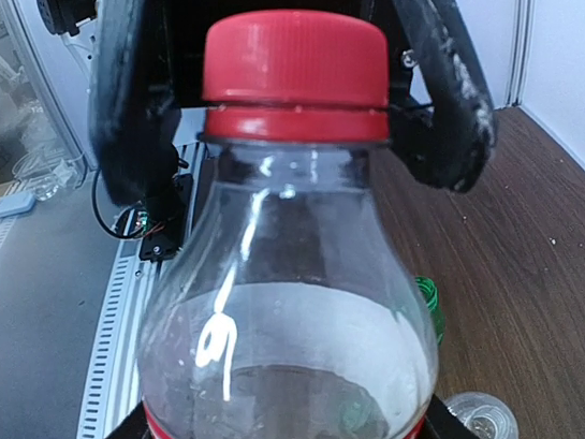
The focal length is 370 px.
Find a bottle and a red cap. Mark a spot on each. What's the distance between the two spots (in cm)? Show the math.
Bottle: at (289, 335), depth ≈ 5.9 cm
Red cap: at (293, 76), depth ≈ 5.2 cm
Difference in the image plane ≈ 4.1 cm
Depth difference = 5.9 - 5.2 = 0.7 cm
Total distance = √(difference in the image plane² + depth difference²) = √(4.1² + 0.7²) = 4.2 cm
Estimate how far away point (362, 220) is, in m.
0.07
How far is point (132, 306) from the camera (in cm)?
46.5
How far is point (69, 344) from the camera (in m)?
0.42
